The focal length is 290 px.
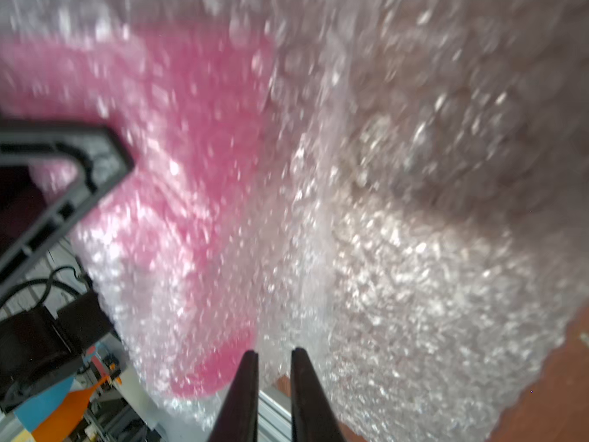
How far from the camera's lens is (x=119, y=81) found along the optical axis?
0.249 ft

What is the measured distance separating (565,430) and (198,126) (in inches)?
6.69

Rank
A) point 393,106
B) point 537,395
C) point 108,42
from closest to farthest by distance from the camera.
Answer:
point 108,42 → point 393,106 → point 537,395

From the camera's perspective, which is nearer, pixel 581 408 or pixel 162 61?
pixel 162 61

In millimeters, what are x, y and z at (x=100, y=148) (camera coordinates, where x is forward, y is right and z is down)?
(85, -60, -21)

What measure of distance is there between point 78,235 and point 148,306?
3.8 centimetres

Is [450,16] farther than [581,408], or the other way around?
[581,408]

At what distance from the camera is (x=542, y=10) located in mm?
68

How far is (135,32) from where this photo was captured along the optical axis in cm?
6.8

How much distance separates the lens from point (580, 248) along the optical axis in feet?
0.291

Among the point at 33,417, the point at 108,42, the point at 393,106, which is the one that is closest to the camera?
the point at 108,42

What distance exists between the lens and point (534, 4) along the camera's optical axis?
6.8 centimetres

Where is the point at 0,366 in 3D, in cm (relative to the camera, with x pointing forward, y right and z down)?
(31.7, -33.0, 15.1)

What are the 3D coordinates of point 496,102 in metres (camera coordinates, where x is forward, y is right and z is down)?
(0.081, 0.055, -0.030)

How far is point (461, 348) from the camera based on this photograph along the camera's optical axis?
0.128 metres

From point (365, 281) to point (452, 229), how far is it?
0.046 meters

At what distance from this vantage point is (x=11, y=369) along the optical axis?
0.320 metres

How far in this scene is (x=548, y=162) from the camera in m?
0.082

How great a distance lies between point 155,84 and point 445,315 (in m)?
0.130

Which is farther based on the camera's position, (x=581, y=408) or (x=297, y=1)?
(x=581, y=408)

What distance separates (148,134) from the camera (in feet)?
0.277

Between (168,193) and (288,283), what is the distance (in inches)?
3.29

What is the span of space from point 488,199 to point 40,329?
477 mm
